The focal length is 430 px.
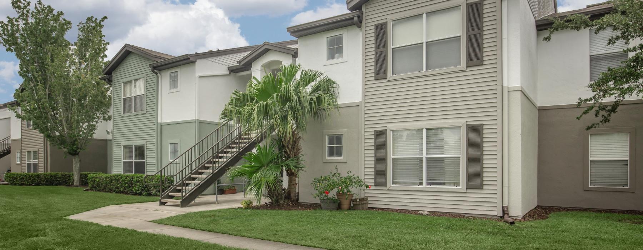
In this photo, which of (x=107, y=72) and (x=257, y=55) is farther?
(x=107, y=72)

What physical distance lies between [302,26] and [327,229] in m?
6.88

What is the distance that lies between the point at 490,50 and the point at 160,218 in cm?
857

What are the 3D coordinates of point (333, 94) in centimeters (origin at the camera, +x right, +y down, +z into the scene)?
(33, -86, 1220)

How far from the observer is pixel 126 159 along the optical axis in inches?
782

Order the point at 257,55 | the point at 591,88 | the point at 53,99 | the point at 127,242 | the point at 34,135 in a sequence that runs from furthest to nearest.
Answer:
1. the point at 34,135
2. the point at 53,99
3. the point at 257,55
4. the point at 591,88
5. the point at 127,242

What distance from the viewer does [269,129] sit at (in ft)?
37.1

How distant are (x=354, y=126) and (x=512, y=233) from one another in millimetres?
5319

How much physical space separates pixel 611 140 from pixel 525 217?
11.1ft

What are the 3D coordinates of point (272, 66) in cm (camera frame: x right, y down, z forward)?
(-191, -225, 1673)

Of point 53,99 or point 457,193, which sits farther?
point 53,99

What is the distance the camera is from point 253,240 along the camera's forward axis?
290 inches

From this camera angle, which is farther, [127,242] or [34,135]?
[34,135]

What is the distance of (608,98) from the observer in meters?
10.8

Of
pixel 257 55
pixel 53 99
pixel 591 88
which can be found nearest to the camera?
pixel 591 88

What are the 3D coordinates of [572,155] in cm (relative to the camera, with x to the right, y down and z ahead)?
(646, 79, 1109)

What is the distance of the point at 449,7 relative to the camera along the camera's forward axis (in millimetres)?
10383

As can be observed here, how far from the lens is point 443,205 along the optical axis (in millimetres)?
10219

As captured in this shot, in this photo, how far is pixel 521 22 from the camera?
9797 millimetres

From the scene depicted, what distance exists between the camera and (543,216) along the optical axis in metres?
9.84

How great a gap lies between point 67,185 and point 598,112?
22.7 meters

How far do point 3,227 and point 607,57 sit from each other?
14546 mm

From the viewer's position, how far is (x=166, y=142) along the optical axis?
59.8 ft
